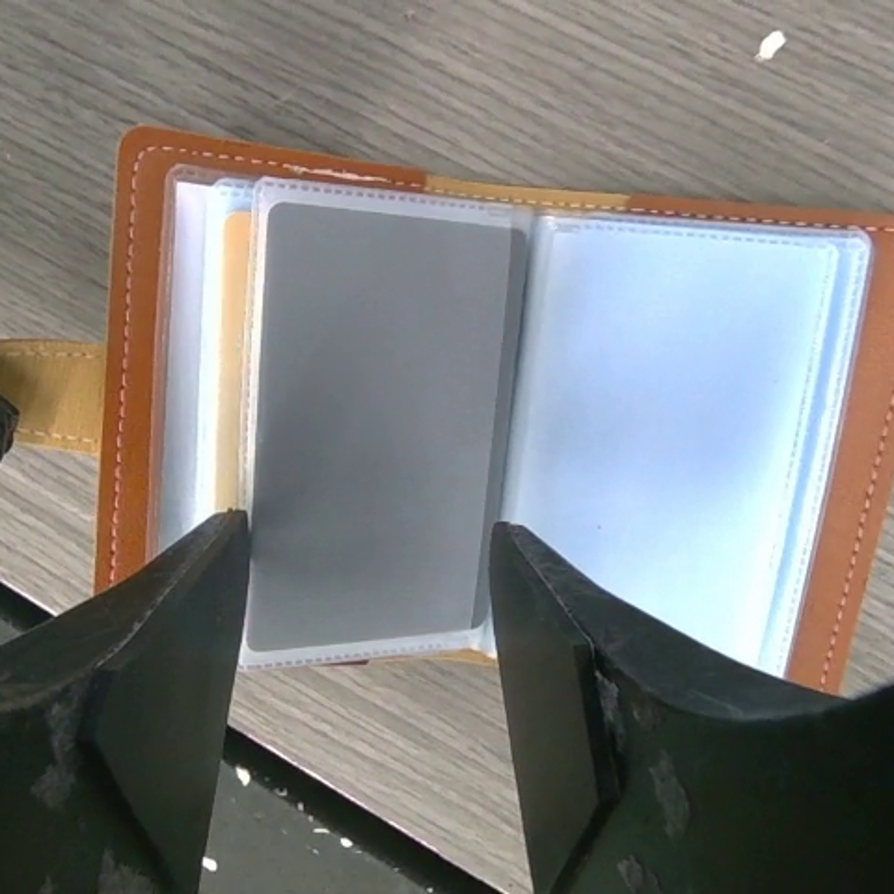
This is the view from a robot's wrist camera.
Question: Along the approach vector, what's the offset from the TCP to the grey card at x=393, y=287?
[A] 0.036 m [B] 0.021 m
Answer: A

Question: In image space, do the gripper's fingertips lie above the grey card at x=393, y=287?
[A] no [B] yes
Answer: A

